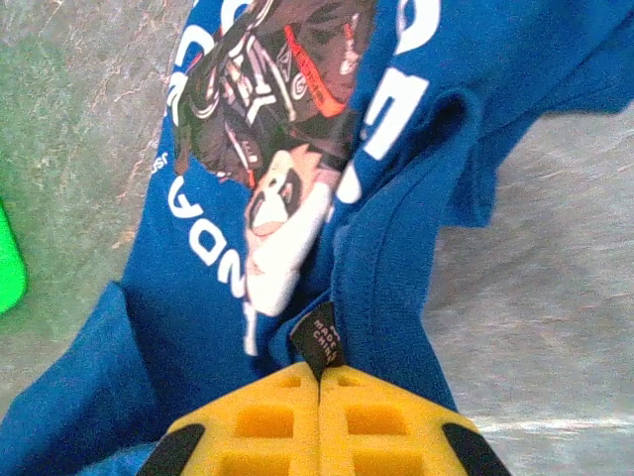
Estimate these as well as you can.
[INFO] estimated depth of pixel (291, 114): 7.1 in
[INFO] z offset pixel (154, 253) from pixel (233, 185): 2.1 in
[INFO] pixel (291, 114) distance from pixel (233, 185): 2.2 in
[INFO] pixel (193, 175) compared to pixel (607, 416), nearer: Pixel (607, 416)
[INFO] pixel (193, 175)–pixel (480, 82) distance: 6.6 in
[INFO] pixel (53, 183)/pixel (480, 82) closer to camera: Pixel (480, 82)
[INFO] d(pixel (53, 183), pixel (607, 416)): 17.4 in
